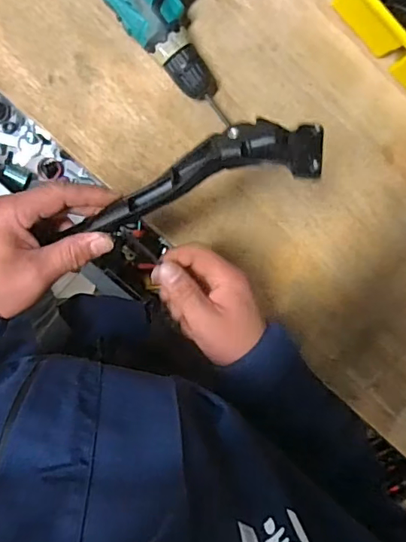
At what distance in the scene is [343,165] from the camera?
633 millimetres

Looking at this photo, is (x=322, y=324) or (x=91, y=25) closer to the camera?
(x=91, y=25)

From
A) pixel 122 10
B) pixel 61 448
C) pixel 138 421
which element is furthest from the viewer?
pixel 122 10

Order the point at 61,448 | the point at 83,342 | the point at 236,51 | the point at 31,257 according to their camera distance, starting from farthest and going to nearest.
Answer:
the point at 236,51 > the point at 83,342 > the point at 31,257 > the point at 61,448

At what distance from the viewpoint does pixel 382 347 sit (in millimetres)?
653

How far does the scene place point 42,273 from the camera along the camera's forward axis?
390mm

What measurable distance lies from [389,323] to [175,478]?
45.6 centimetres

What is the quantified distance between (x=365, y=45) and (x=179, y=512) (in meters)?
0.584

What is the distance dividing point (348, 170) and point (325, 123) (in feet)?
0.211

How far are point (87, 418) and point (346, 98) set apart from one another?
1.651ft

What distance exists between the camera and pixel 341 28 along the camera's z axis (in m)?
0.621

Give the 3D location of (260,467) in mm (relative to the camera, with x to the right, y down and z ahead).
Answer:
(36, 123, 318)

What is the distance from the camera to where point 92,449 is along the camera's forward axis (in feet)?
0.925

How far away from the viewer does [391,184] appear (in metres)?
0.650

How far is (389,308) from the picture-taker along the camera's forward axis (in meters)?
0.653

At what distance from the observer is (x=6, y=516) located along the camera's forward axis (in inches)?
9.20

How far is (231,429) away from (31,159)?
1.690 ft

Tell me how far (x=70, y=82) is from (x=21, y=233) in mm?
259

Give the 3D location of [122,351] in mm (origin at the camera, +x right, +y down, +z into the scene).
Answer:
(-74, 74, 468)

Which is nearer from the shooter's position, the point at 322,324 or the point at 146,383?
the point at 146,383

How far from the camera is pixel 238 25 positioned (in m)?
0.597

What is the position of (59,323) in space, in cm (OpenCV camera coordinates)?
(-13.0, 4.8, 46.2)

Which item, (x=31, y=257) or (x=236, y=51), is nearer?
(x=31, y=257)
